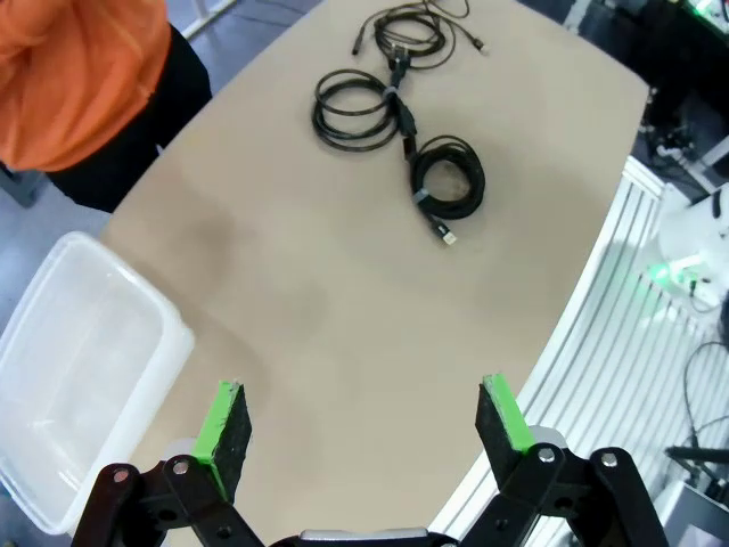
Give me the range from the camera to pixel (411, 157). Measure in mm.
518 mm
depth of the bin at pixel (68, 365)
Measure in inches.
18.1 in
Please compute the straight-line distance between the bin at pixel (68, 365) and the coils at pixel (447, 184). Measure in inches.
22.8 in
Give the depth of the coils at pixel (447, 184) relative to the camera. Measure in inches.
21.2 in
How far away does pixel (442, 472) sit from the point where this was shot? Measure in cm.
44.8 cm
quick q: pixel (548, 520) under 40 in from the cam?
yes
